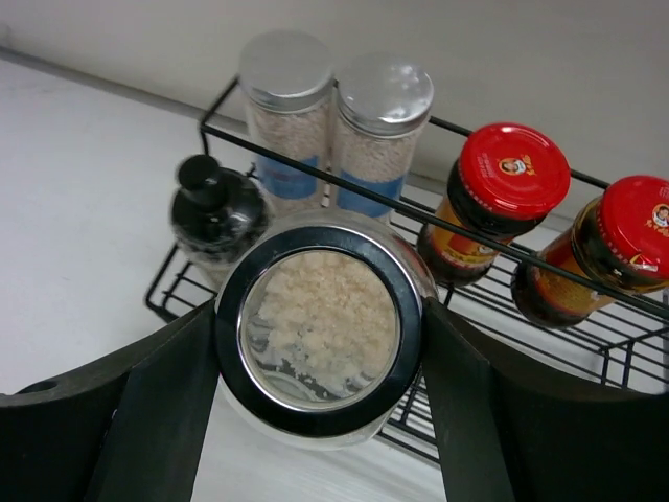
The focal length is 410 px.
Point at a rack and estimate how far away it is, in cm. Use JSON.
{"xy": [619, 347], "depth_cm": 47.8}
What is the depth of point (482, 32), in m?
0.381
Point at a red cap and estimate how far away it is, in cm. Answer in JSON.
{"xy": [514, 169], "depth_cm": 24.2}
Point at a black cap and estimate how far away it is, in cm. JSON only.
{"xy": [201, 172], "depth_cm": 22.0}
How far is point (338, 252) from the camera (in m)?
0.135
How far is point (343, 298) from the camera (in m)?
0.134
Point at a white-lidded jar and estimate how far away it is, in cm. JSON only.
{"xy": [384, 91], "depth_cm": 24.4}
